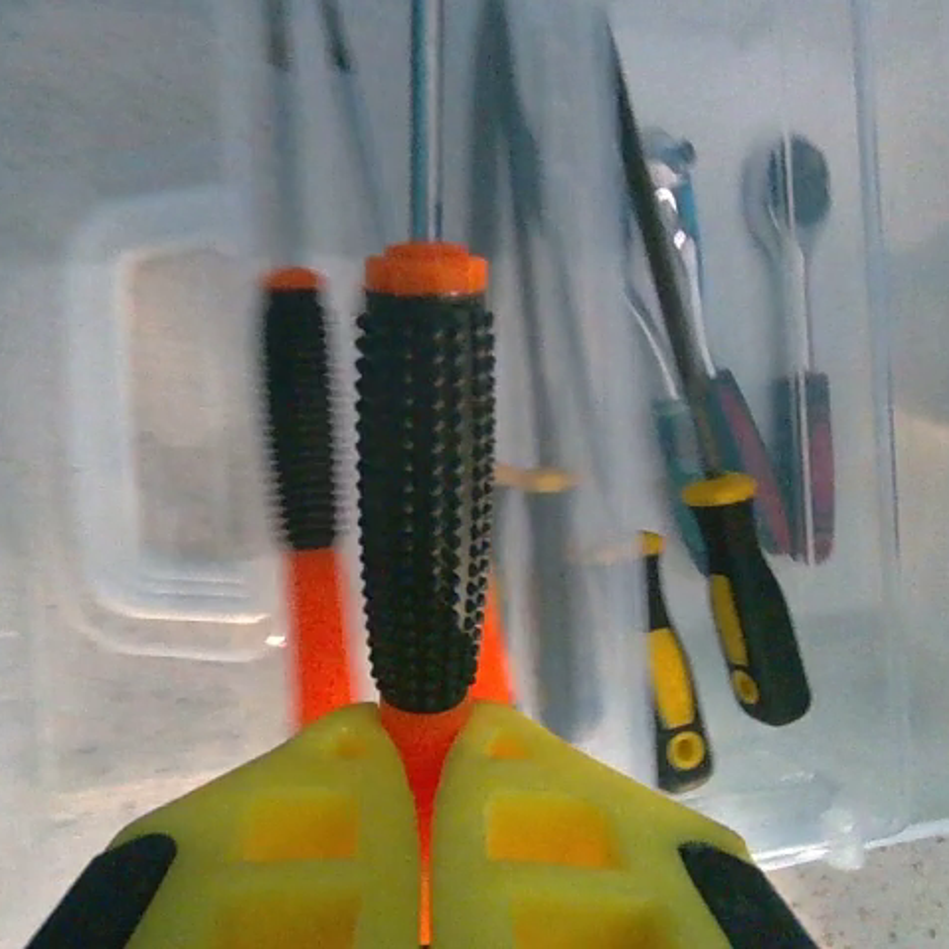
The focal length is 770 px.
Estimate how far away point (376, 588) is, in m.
0.080
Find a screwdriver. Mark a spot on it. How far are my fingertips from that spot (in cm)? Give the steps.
Where the fingertips would meet: at (423, 756), depth ≈ 9.3 cm
Screwdriver: at (750, 603), depth ≈ 17.8 cm
Forward = object depth - fingertip depth = 17.8 - 9.3 = 8.5 cm
Right of the fingertips ≈ 7.7 cm
Down from the fingertips ≈ -0.4 cm
Distance = sqrt(forward^2 + right^2 + down^2) = sqrt(8.5^2 + 7.7^2 + (-0.4)^2) = 11.5 cm
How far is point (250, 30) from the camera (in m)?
0.239
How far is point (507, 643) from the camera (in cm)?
16.7
